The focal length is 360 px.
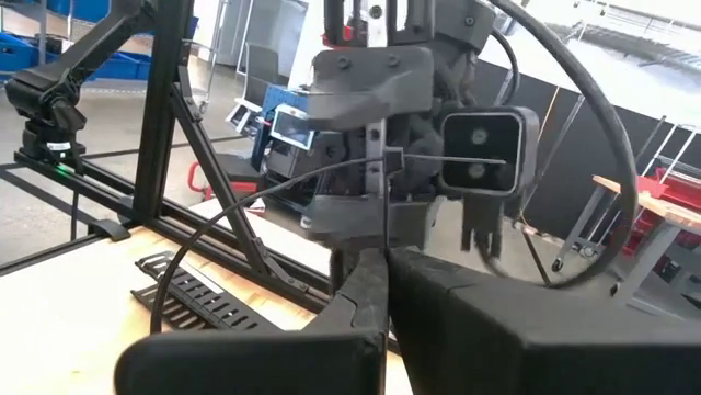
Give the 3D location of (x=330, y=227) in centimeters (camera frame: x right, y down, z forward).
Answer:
(-1.2, 1.5, 18.9)

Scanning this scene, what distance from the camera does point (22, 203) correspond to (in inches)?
60.93

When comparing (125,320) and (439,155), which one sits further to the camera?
(125,320)

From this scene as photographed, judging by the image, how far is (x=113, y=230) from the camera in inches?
20.24

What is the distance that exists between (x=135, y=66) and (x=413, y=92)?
3.71 m

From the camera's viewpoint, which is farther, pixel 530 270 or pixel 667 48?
pixel 667 48

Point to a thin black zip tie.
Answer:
(386,198)

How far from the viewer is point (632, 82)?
3657 mm

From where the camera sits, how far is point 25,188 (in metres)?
1.63

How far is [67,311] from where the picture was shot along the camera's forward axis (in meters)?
0.38

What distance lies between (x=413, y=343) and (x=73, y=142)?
0.75 meters

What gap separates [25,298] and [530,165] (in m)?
0.51

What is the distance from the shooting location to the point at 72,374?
1.059ft

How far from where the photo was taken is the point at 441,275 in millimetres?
69

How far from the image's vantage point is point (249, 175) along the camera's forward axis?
2.31 m

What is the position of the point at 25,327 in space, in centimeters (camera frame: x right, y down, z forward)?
(-32.8, 12.8, 35.0)

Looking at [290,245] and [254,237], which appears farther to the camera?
[290,245]

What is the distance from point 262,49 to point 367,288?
3169 mm

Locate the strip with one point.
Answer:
[386, 219]
